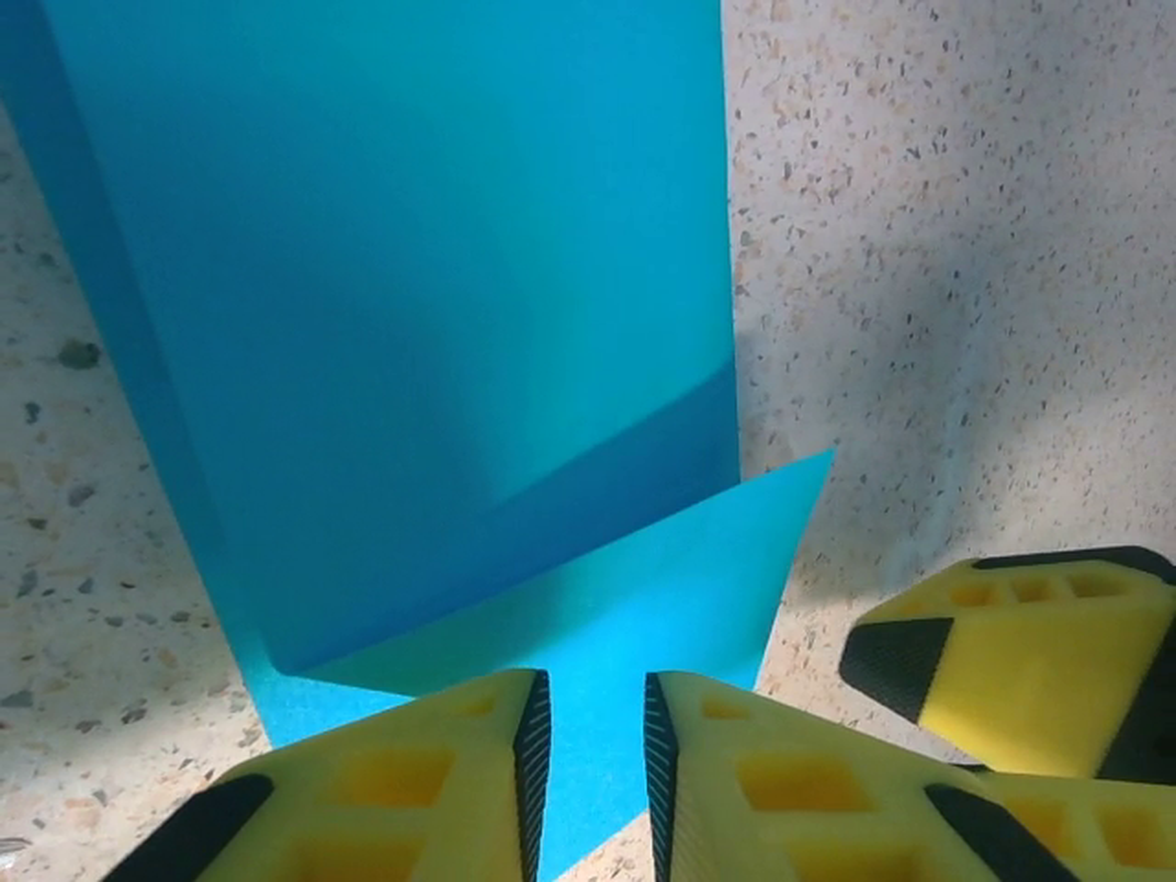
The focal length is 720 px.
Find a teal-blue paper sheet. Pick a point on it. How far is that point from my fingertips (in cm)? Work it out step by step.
Where the fingertips would meet: pixel (597, 702), depth ≈ 9.3 cm
Teal-blue paper sheet: pixel (401, 258), depth ≈ 9.4 cm
Forward = object depth - fingertip depth = 9.4 - 9.3 = 0.1 cm
Right of the fingertips ≈ -2.6 cm
Down from the fingertips ≈ -5.8 cm
Total distance = √(forward² + right² + down²) = √(0.1² + (-2.6)² + (-5.8)²) = 6.4 cm
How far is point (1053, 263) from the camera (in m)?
0.209
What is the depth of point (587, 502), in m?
0.125
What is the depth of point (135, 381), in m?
0.082
